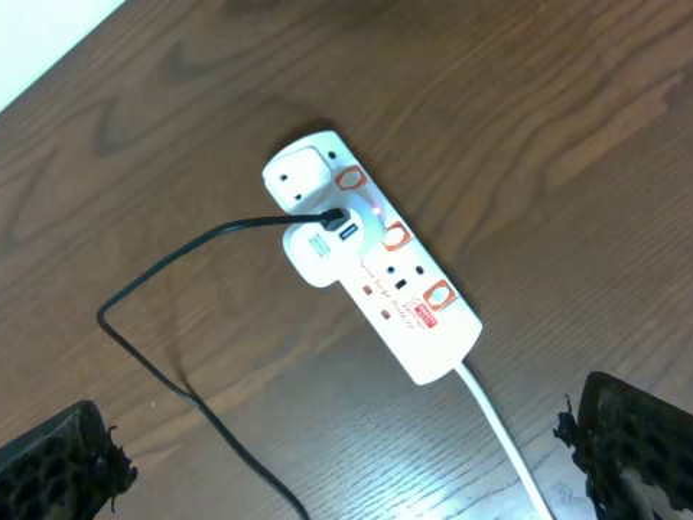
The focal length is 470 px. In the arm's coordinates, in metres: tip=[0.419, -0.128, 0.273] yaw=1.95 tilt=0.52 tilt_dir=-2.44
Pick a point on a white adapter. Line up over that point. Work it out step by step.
White adapter: at (361, 252)
Going straight down, the gripper lands at: (388, 325)
Gap right in the picture ≈ -0.018 m
Gap up in the picture ≈ 0.052 m
Picture right, in the arm's axes = (cos(yaw), sin(yaw)) = (cos(1.95), sin(1.95)) = (-0.370, 0.929)
Picture up, in the arm's axes = (-sin(yaw), cos(yaw)) = (-0.929, -0.370)
Move = gap right × picture right + gap up × picture up = -0.018 × (-0.370, 0.929) + 0.052 × (-0.929, -0.370) = (-0.042, -0.036) m
Goal = tip + move = (0.419, -0.128) + (-0.042, -0.036) = (0.377, -0.164) m
Distance to move = √((-0.042)² + (-0.036)²) = 0.055 m
Already lined up (within 0.02 m)? 0.055 ≥ 0.02, so no
